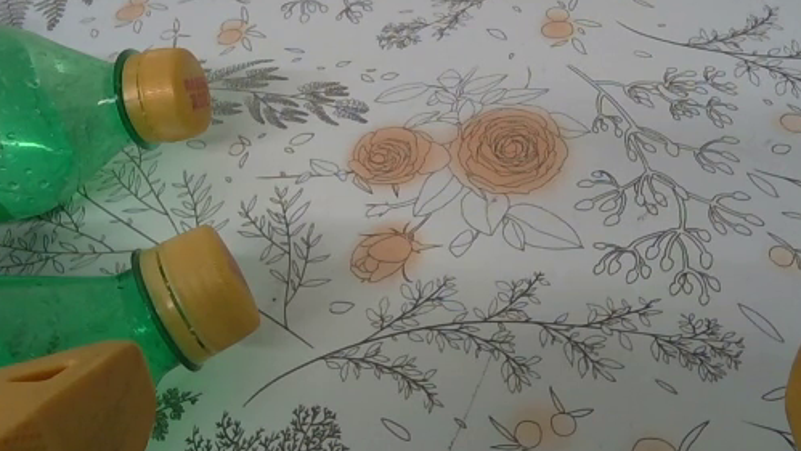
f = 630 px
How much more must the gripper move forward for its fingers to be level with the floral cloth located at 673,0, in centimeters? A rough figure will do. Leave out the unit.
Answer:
19
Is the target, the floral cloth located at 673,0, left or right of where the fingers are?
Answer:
right
